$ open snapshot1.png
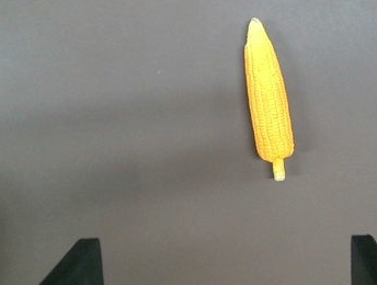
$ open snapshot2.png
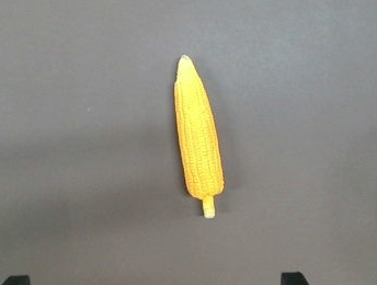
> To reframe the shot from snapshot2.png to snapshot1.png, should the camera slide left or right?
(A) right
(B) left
B
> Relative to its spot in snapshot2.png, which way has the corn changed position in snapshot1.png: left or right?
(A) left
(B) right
B
